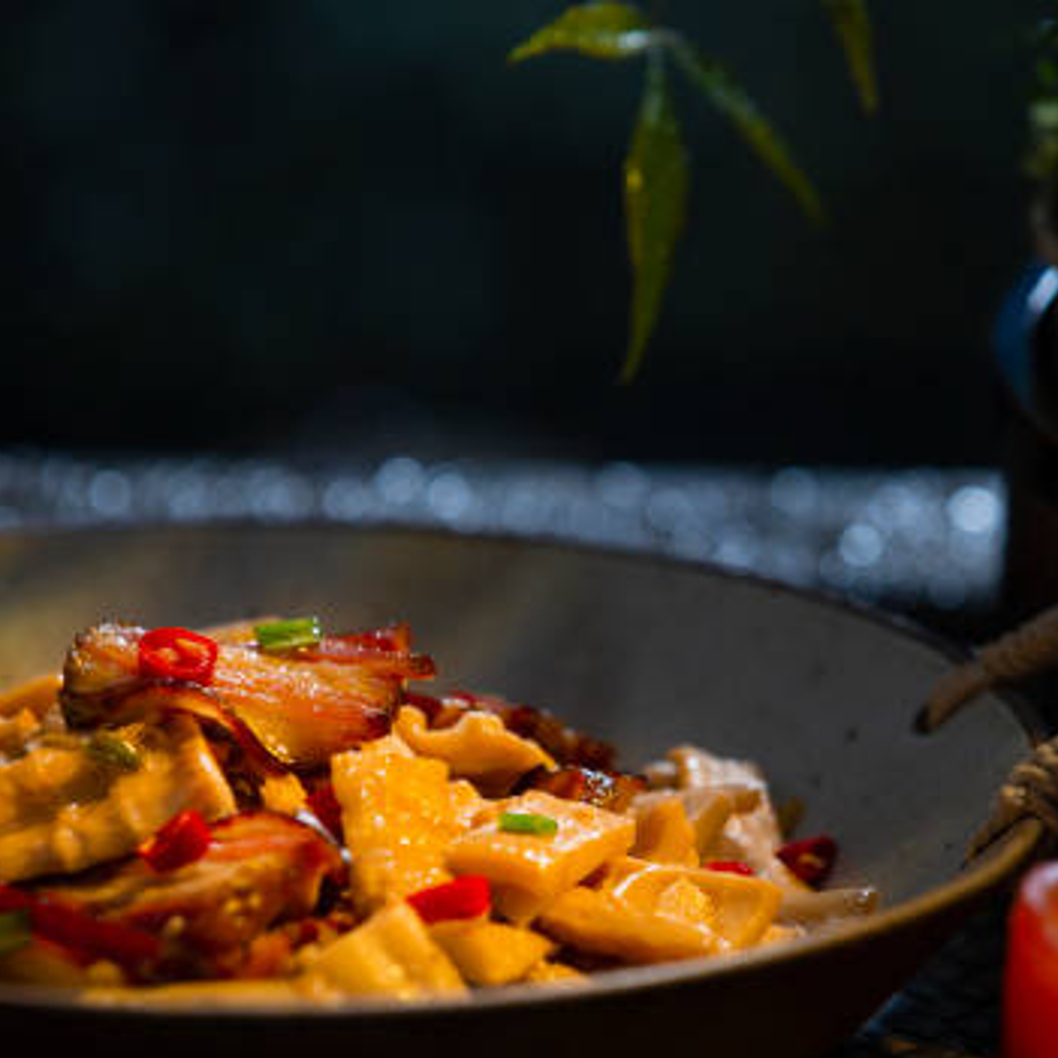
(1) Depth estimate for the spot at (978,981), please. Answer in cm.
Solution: about 67.2 cm
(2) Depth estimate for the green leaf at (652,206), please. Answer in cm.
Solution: about 72.0 cm
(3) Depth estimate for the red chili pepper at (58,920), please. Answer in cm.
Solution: about 57.4 cm
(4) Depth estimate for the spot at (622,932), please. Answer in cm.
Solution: about 60.1 cm
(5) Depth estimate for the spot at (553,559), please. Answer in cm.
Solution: about 77.9 cm
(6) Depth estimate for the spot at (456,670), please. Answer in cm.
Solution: about 77.8 cm
